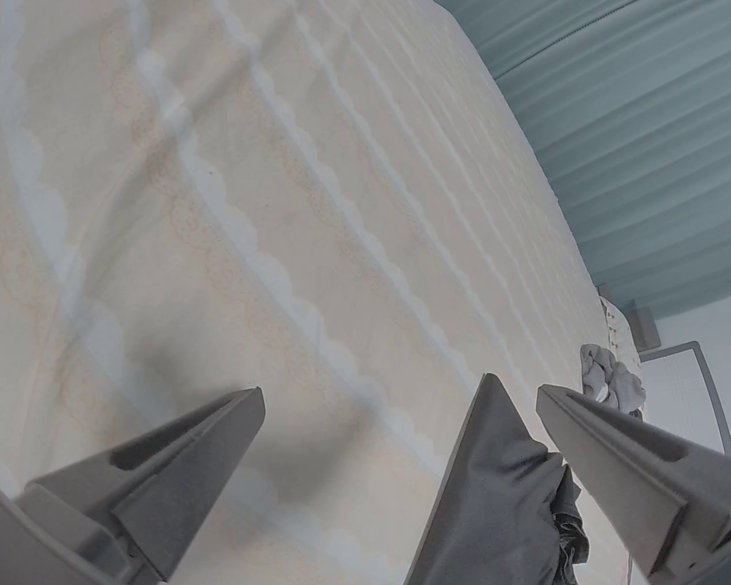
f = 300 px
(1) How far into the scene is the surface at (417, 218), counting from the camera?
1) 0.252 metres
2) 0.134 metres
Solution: 1
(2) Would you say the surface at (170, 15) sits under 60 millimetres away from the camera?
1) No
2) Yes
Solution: 1
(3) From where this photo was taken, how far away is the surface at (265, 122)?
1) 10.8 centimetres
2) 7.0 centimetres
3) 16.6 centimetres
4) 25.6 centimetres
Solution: 3
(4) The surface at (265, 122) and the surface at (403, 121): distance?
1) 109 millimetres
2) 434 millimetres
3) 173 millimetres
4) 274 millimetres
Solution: 3
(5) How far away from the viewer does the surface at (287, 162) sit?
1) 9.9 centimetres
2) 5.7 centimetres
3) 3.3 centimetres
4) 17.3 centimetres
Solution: 4
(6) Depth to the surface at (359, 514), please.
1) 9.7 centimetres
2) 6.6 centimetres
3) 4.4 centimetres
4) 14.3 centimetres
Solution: 4
